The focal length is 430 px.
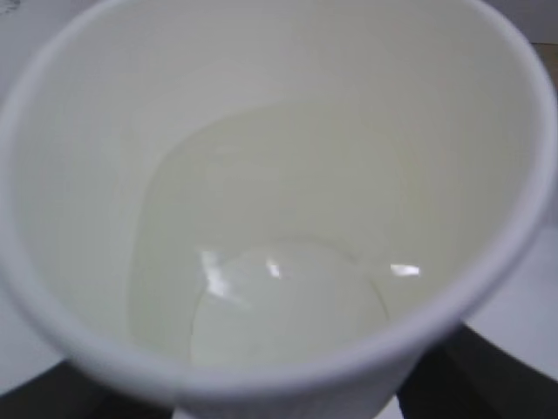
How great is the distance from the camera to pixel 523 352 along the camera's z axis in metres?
0.245

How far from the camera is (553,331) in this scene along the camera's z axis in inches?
9.90

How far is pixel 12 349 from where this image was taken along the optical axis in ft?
0.890

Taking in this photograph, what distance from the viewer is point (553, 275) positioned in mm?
276

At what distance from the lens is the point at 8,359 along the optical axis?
26.7cm

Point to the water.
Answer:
(288,306)

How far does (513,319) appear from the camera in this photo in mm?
258

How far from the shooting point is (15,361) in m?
0.265

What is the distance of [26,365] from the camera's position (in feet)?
0.865
